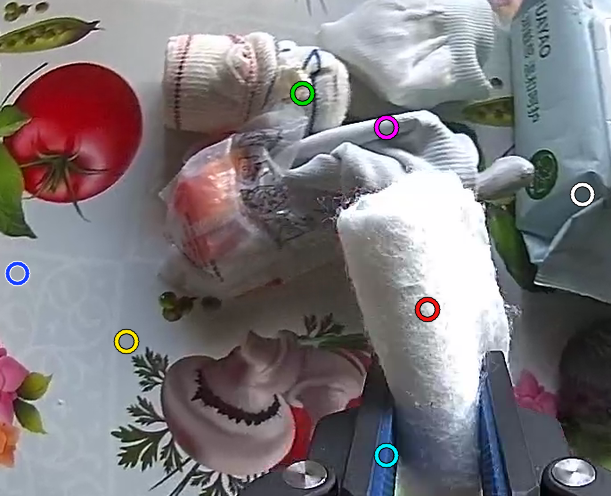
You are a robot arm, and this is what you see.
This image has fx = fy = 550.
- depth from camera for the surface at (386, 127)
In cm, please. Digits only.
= 20.7
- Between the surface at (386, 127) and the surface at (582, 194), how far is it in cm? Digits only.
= 9.1
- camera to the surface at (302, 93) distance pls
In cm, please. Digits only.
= 21.4
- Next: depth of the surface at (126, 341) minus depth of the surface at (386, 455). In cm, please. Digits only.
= 13.0
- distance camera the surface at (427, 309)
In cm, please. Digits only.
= 9.4
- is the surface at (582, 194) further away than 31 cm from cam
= no
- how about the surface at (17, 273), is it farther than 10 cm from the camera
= yes
